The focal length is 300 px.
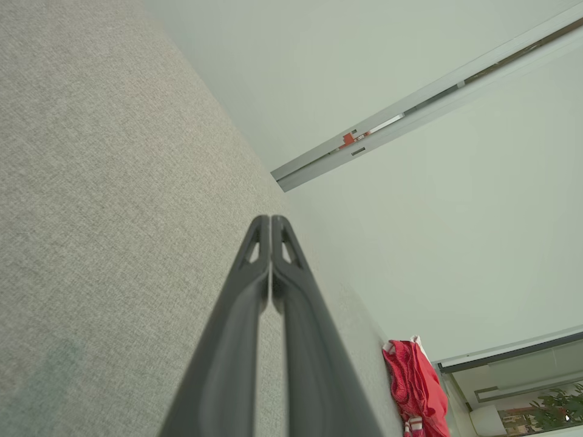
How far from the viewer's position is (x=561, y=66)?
63.3 cm

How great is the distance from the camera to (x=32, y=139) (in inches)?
5.94

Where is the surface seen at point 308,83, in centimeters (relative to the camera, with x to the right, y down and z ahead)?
(3.8, -30.9, 66.9)

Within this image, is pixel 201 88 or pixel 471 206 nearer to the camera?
pixel 201 88

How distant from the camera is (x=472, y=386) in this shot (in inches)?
155.43

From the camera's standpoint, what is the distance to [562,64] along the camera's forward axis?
630mm

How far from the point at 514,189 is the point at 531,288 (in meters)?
0.41

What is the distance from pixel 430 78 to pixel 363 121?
16.1 cm

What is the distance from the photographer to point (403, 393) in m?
0.52

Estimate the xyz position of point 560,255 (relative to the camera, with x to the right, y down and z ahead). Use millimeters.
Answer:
(789, 108, 921)

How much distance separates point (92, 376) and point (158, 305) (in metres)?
0.05

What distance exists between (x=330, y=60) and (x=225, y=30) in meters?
0.24

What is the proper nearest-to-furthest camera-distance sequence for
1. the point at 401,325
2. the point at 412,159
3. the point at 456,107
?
the point at 456,107 < the point at 412,159 < the point at 401,325

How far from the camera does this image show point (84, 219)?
162 millimetres

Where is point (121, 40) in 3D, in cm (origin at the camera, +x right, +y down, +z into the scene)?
(-16.1, -17.0, 25.7)

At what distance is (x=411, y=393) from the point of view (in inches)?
20.42

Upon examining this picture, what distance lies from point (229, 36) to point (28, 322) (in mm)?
668

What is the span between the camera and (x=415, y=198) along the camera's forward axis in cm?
83.5

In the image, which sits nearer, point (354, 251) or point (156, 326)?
point (156, 326)

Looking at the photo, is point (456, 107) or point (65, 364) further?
point (456, 107)

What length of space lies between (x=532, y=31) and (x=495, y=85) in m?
0.11

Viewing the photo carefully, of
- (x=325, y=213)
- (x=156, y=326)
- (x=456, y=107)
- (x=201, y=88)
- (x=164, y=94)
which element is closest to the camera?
(x=156, y=326)

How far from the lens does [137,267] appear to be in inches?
7.14
